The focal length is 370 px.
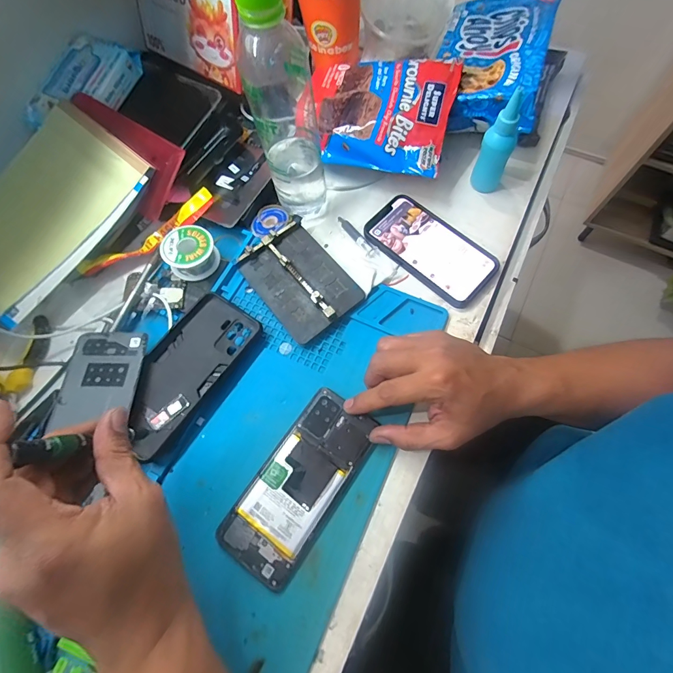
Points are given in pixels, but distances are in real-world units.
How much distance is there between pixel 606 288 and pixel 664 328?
204 millimetres

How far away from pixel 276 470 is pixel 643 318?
131.0 centimetres

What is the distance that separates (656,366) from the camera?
34.6 centimetres

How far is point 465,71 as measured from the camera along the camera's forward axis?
0.419 metres

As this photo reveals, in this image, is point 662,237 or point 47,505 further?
point 662,237

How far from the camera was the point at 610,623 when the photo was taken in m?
0.232

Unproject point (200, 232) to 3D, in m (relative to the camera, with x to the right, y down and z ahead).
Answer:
(-0.148, -0.115, 0.407)

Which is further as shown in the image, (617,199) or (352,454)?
(617,199)

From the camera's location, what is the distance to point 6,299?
395mm

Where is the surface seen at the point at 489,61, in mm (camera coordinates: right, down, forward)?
(187, -336, 418)

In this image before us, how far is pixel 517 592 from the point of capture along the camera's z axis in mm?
310

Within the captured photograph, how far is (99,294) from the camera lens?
17.29 inches

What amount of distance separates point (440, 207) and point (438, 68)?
0.159 meters

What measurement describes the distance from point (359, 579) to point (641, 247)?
134.6 centimetres

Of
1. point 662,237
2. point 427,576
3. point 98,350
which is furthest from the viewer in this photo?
point 662,237

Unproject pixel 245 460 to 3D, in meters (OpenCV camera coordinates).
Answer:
(-0.083, 0.115, 0.358)

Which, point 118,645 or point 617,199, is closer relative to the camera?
point 118,645

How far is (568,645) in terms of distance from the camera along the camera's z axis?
0.812ft

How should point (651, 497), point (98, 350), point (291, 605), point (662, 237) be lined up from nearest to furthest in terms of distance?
point (651, 497)
point (291, 605)
point (98, 350)
point (662, 237)

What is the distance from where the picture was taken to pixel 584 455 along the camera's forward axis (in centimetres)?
31.8

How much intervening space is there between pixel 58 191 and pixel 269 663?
500 millimetres

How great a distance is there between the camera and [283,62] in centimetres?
31.8

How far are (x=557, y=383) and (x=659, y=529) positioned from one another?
13.3cm
